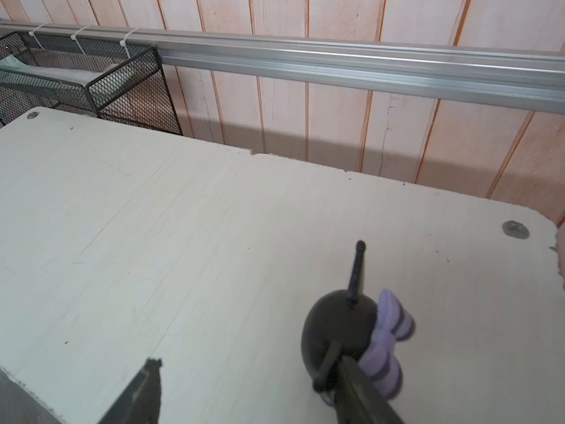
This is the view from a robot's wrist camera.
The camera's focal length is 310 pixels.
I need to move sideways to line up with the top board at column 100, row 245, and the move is 108 mm to the left.
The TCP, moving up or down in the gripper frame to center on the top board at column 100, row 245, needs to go 35 mm down.
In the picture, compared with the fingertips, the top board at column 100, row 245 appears higher.
